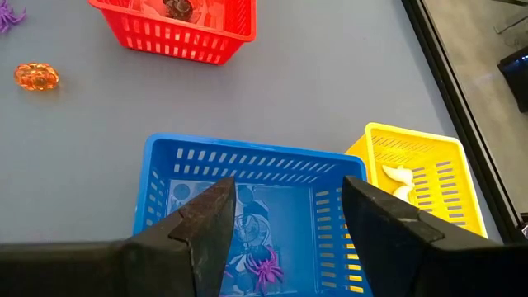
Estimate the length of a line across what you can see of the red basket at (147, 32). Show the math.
Real size ≈ 10.6 cm
Edges: (114, 32), (256, 32)
Size in the image = 256 - 114 = 142 px
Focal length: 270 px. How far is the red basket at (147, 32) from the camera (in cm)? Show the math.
Distance from the camera = focal length × real size / size in the image = 270 × 10.6 / 142 = 20.2 cm
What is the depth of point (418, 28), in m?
0.380
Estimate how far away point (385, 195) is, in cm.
8.5
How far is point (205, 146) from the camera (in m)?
0.167
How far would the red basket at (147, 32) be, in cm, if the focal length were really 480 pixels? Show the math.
Distance from the camera = focal length × real size / size in the image = 480 × 10.6 / 142 = 35.8 cm
